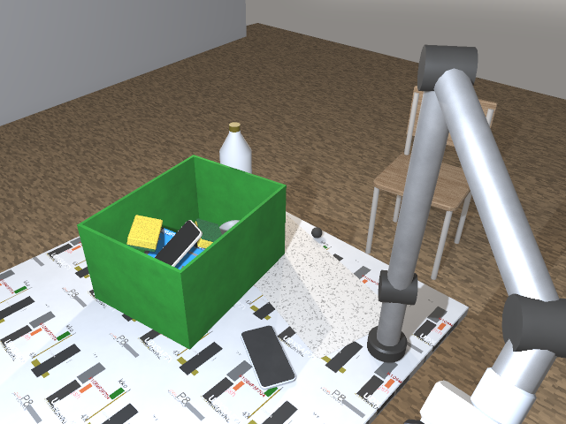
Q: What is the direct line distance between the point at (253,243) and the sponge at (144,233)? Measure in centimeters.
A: 25.4 centimeters.
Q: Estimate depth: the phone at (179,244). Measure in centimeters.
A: 117.0 centimeters.
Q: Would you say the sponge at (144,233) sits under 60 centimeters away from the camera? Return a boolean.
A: False
